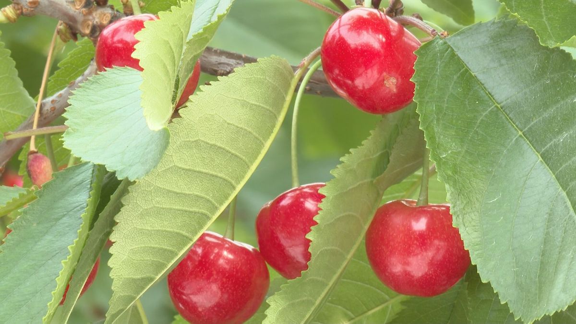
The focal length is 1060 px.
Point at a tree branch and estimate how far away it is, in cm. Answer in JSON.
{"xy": [236, 60], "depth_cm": 25.8}
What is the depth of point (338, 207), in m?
0.216
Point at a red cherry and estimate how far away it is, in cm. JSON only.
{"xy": [370, 60], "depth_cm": 21.1}
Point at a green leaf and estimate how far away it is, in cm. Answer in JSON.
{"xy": [196, 174], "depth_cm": 20.8}
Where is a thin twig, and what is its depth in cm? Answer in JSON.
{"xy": [42, 89], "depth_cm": 25.7}
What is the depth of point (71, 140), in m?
0.191
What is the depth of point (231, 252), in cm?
23.5
